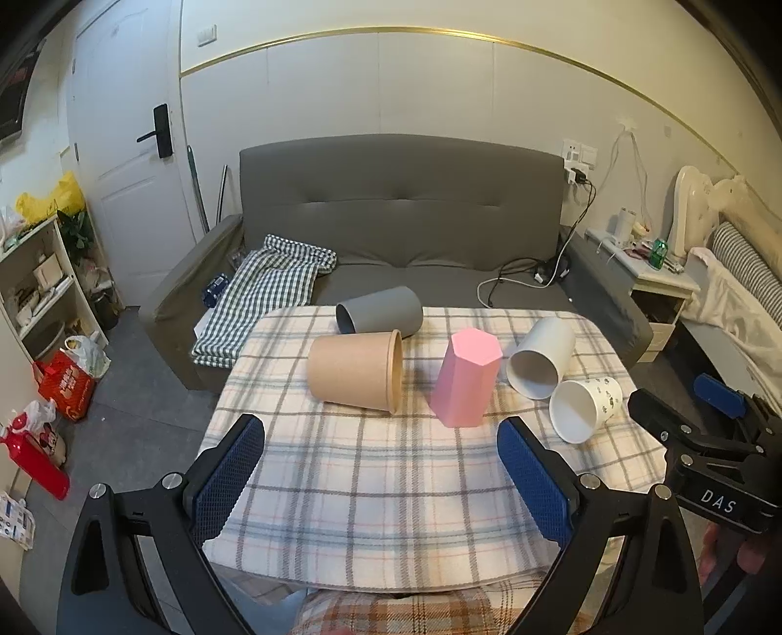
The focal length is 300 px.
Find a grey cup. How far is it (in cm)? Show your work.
Location: (380, 316)
Opposite edges: (335, 312), (423, 312)
Size in pixels = 423 - 335 = 88 px
Actual size ~ 11.6 cm
Depth = focal length * actual size / size in pixels = 300 * 11.6 / 88 = 39.5 cm
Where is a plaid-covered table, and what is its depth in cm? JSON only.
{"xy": [372, 498], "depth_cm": 24.6}
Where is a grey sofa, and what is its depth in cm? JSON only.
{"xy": [401, 230], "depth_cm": 94.9}
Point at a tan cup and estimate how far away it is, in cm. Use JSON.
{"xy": [355, 370], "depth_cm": 28.2}
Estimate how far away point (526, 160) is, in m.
0.783
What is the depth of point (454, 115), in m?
0.802
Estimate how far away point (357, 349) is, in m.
0.288
